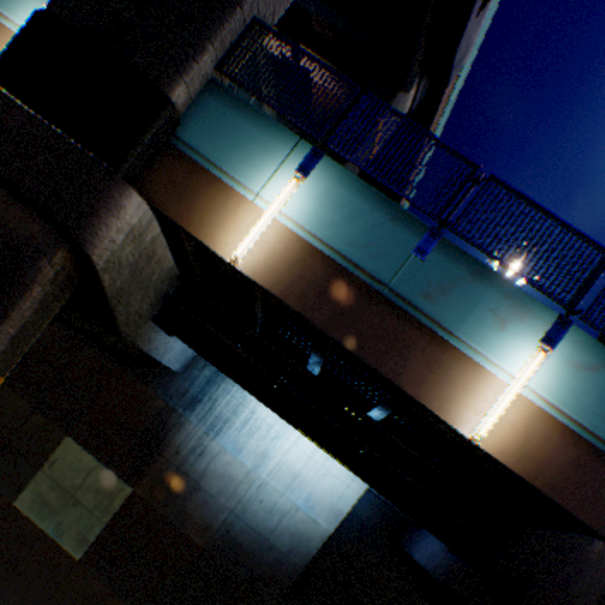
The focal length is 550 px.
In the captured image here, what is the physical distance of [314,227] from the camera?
33.0ft

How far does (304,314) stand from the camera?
9.67 meters

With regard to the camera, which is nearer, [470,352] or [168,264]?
[470,352]

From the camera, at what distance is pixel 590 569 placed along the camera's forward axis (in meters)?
8.26

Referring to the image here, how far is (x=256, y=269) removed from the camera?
988cm

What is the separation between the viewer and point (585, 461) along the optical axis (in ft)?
29.7

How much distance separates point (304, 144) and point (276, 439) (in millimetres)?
10240

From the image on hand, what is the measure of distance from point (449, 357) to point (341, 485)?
30.5 feet

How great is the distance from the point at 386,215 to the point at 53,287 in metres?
6.03

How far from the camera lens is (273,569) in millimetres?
16497

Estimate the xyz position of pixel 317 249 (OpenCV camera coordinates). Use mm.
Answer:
(226, -851, 9976)

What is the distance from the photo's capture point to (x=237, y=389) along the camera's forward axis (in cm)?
1805

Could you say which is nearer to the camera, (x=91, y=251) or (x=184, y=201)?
(x=91, y=251)

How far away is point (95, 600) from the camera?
16.1 meters

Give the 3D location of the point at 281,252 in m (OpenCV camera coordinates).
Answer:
(-0.40, -0.80, 9.97)

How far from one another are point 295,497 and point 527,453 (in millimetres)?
9750

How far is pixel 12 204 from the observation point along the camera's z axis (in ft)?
30.8

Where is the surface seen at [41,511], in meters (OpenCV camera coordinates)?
(-8.83, 7.04, 16.89)

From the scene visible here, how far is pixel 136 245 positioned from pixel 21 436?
11.2m

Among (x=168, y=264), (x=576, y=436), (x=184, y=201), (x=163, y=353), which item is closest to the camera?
(x=576, y=436)

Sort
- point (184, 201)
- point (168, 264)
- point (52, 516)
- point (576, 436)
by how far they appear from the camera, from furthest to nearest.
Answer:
point (52, 516), point (168, 264), point (184, 201), point (576, 436)

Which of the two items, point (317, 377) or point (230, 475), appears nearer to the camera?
point (317, 377)

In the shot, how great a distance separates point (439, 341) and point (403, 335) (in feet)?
1.98
